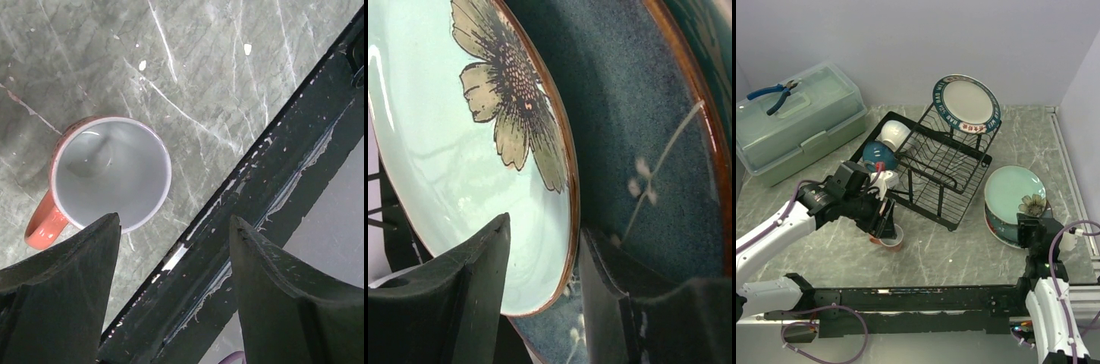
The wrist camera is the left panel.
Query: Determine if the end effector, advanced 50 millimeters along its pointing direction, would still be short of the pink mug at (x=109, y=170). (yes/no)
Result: Yes.
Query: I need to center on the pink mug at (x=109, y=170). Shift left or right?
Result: Left.
